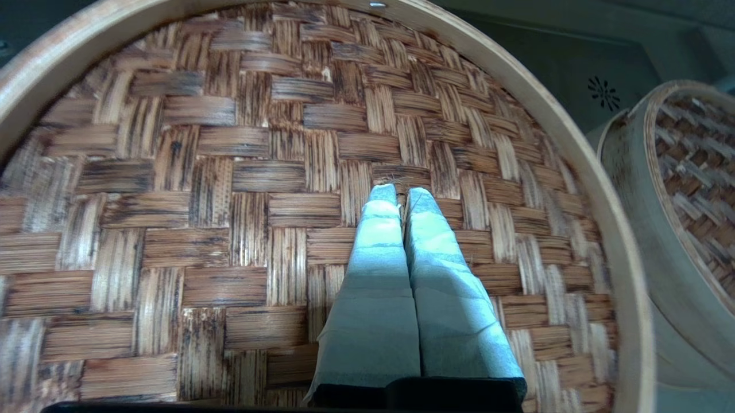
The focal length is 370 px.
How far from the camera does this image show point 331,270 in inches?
5.44

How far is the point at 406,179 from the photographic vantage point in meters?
0.159
